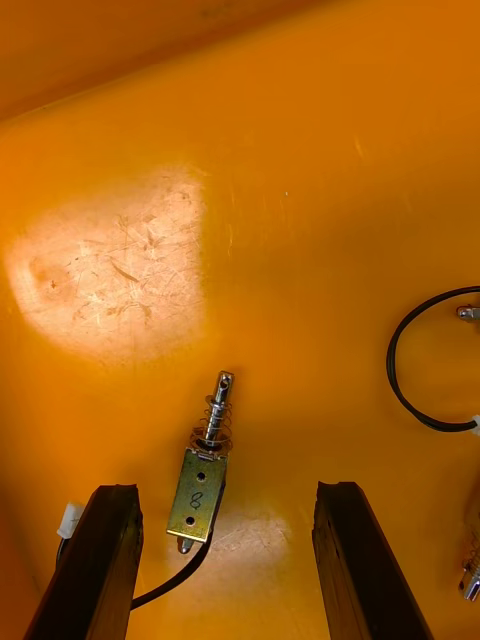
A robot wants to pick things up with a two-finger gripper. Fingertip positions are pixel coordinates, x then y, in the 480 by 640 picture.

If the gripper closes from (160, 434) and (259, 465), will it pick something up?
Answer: Yes

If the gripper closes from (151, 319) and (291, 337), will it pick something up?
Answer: No

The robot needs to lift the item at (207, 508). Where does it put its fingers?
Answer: [[158, 430], [262, 459]]

